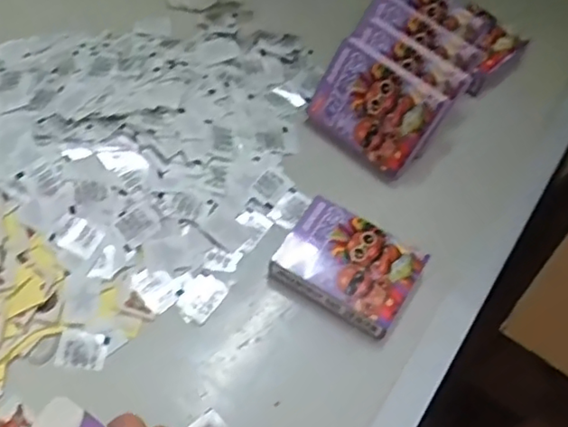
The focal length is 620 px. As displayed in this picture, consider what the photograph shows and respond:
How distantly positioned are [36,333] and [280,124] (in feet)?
0.79

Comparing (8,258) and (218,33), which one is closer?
(8,258)

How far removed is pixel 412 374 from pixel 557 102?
30.7 cm

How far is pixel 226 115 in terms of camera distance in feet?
1.60

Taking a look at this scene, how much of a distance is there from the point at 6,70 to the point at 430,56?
32.4 cm

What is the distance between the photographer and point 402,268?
0.42 m

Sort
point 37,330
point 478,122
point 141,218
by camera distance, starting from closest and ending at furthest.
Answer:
point 37,330
point 141,218
point 478,122

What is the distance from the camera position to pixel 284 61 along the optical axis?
532 millimetres

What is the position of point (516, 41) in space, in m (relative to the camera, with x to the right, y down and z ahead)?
(0.193, -0.142, 0.533)

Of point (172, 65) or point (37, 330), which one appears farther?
point (172, 65)

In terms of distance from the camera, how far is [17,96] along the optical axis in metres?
0.47

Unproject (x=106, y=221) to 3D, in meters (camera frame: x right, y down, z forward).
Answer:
(-0.125, 0.006, 0.430)

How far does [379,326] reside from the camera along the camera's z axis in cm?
40.5

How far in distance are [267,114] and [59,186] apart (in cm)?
17.3

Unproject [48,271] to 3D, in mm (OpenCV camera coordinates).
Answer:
(-158, 39, 407)

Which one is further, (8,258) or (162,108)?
(162,108)

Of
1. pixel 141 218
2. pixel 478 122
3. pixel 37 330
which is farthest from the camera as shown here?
pixel 478 122

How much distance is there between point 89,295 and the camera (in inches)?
16.14

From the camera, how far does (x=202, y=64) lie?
1.673ft

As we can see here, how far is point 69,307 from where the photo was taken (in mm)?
406

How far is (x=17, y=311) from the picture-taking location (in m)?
0.39

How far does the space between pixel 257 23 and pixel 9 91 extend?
22.8 centimetres

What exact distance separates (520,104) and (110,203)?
0.39 metres
